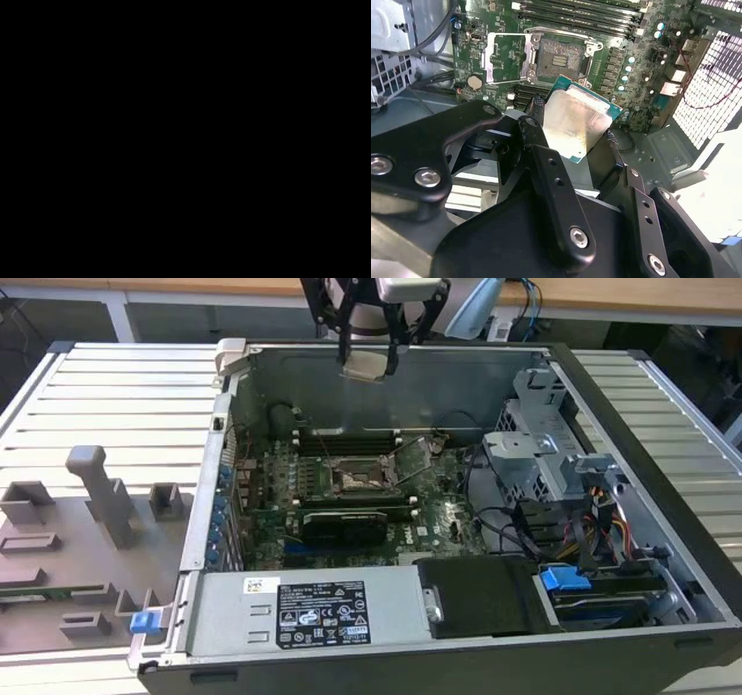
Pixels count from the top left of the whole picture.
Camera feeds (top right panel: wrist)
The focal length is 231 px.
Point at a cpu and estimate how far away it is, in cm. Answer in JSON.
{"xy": [577, 124], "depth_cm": 14.4}
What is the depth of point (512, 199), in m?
0.073
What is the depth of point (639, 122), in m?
0.362
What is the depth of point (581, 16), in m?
0.276
